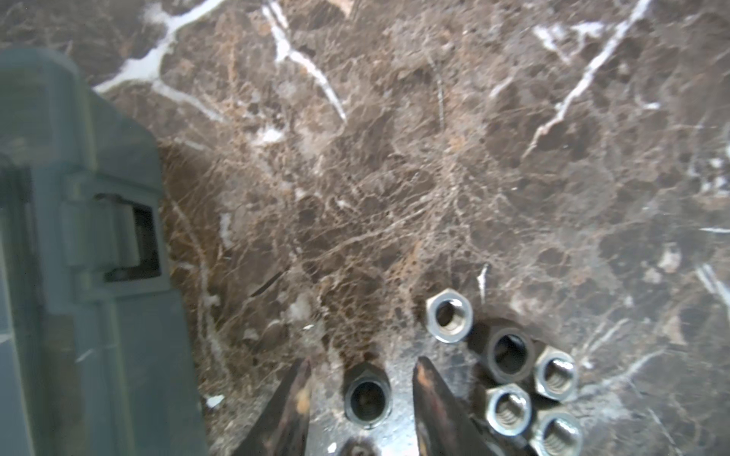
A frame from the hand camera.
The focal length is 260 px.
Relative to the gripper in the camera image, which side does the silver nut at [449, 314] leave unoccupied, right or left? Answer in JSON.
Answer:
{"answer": "left"}
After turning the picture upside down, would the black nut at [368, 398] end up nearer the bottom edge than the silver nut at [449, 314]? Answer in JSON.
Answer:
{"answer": "no"}
